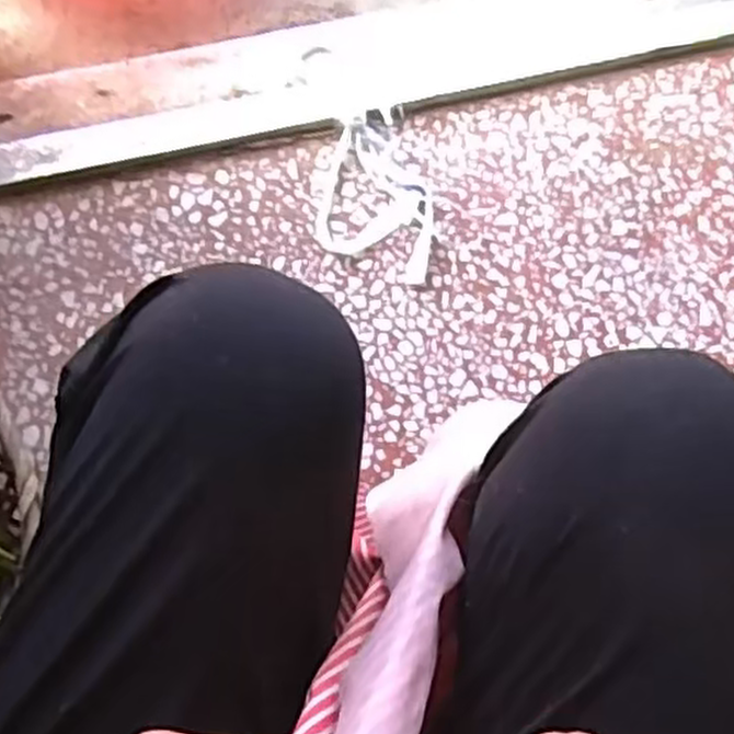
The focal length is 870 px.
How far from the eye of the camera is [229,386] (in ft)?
1.050

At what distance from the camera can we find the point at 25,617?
12.58 inches

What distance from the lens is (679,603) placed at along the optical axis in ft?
0.998

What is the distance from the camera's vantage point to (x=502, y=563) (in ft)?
1.160

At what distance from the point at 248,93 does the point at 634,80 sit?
0.382m

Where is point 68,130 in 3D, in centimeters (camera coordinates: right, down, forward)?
(-28.6, -22.6, 83.7)

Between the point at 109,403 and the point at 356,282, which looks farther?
the point at 356,282

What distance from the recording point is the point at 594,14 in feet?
2.919

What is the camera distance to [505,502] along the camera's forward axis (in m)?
0.356

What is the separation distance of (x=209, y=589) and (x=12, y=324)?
53.6cm

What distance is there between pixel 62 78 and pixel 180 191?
0.174 meters

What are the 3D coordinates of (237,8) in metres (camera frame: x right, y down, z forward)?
(-0.133, -0.368, 0.897)

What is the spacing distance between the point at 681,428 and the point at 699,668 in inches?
3.32

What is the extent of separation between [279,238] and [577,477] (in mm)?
533

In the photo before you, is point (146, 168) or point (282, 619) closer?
point (282, 619)

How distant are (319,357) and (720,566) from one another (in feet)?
0.548

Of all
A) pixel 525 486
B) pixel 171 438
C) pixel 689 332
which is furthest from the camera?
pixel 689 332

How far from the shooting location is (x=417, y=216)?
0.807 metres

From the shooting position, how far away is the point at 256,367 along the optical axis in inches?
12.82

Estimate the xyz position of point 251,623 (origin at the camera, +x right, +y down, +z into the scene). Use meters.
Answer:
(-0.043, 0.096, 0.322)

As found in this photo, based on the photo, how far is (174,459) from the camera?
31.3 centimetres

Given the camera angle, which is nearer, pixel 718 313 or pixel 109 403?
pixel 109 403

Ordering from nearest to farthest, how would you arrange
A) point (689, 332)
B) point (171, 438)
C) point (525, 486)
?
point (171, 438)
point (525, 486)
point (689, 332)
